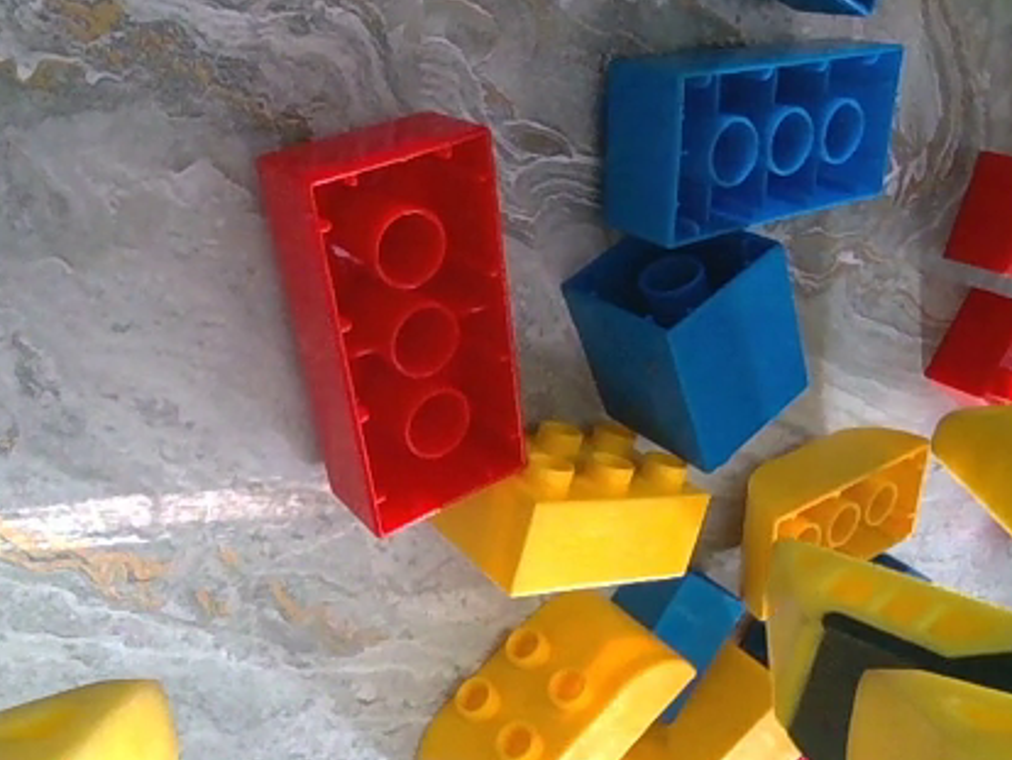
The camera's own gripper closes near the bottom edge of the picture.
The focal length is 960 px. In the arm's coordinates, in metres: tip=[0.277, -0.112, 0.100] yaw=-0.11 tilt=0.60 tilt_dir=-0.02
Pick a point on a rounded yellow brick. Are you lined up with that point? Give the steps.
Rounded yellow brick: pixel (543, 719)
Spot straight below the gripper: (205, 408)
Offset right in the picture: about 0.056 m
Offset up in the picture: about -0.081 m
Picture right, in the arm's axes = (cos(yaw), sin(yaw)) = (cos(-0.11), sin(-0.11)) = (0.994, -0.110)
Picture up, in the arm's axes = (-sin(yaw), cos(yaw)) = (0.110, 0.994)
Move = offset right * picture right + offset up * picture up = 0.056 * (0.994, -0.110) + (-0.081) * (0.110, 0.994) = (0.047, -0.087) m
New position = tip + move = (0.277, -0.112) + (0.047, -0.087) = (0.324, -0.199) m
Length of the move = sqrt(0.047^2 + (-0.087)^2) = 0.099 m
Lined up (within 0.02 m)? 0.099 >= 0.02, so no
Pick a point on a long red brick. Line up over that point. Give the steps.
Long red brick: pixel (411, 321)
Spot straight below the gripper: (205, 408)
Offset right in the picture: about 0.031 m
Offset up in the picture: about 0.014 m
Picture right, in the arm's axes = (cos(yaw), sin(yaw)) = (cos(-0.11), sin(-0.11)) = (0.994, -0.110)
Picture up, in the arm's axes = (-sin(yaw), cos(yaw)) = (0.110, 0.994)
Move = offset right * picture right + offset up * picture up = 0.031 * (0.994, -0.110) + 0.014 * (0.110, 0.994) = (0.032, 0.011) m
New position = tip + move = (0.277, -0.112) + (0.032, 0.011) = (0.309, -0.101) m
Length of the move = sqrt(0.032^2 + 0.011^2) = 0.034 m
Lined up before the move (within 0.02 m)? 0.034 >= 0.02, so no
